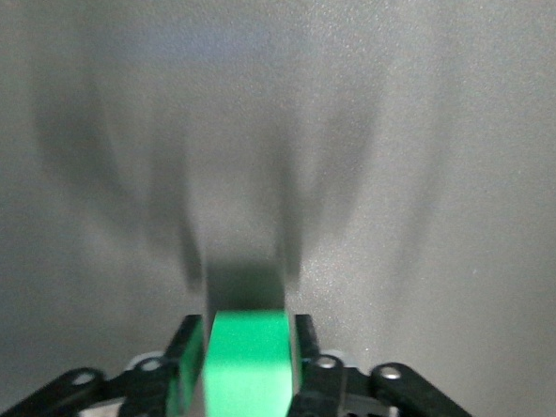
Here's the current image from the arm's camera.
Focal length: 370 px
> For the point at 484,234 and the point at 242,374, whose distance to the camera is larger?
(1) the point at 242,374 (2) the point at 484,234
2
> How far is the point at 515,259 from the point at 241,259?
(1) 26.5 centimeters (2) 13.2 centimeters
2
> How far back from the lens is the point at 515,259?
(1) 6.1 centimeters (2) 10.3 centimeters (3) 17.6 centimeters
3
> distance camera the point at 241,259
(1) 8.0 centimeters (2) 3.7 centimeters (3) 37.7 centimeters (4) 17.4 centimeters
4
